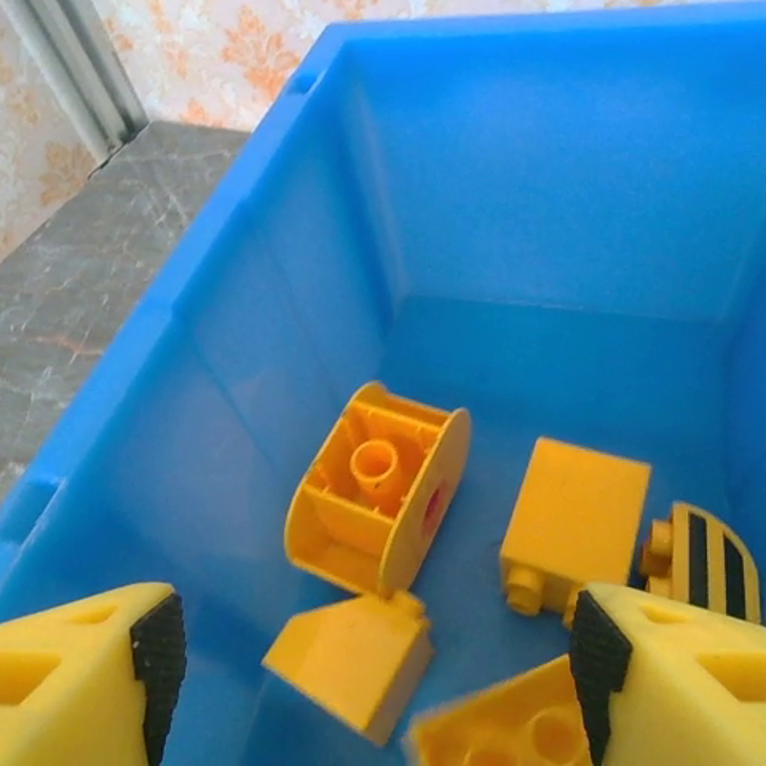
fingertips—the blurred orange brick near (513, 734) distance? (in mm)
~74 millimetres

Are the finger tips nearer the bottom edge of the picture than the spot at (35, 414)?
yes

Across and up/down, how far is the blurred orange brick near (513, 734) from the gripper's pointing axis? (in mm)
31 millimetres right / 63 millimetres down

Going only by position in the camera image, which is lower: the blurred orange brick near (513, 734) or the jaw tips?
the blurred orange brick near (513, 734)

